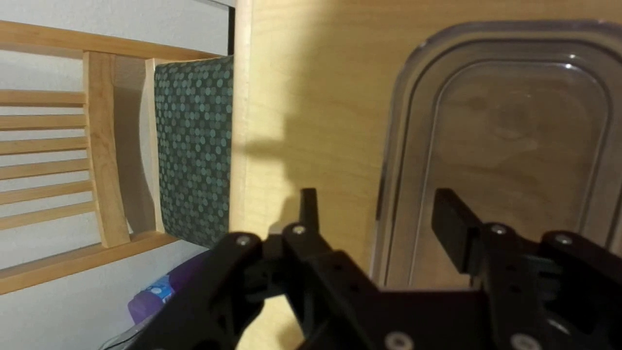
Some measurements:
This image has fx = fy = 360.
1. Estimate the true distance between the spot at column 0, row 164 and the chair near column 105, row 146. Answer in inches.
6.9 inches
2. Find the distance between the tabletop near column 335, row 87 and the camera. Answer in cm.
20.6 centimeters
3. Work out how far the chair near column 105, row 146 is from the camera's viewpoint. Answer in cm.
76.6 centimeters
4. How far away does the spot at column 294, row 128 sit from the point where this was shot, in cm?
22.4 centimeters
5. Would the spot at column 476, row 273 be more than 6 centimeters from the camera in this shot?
yes
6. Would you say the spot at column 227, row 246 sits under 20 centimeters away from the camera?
yes
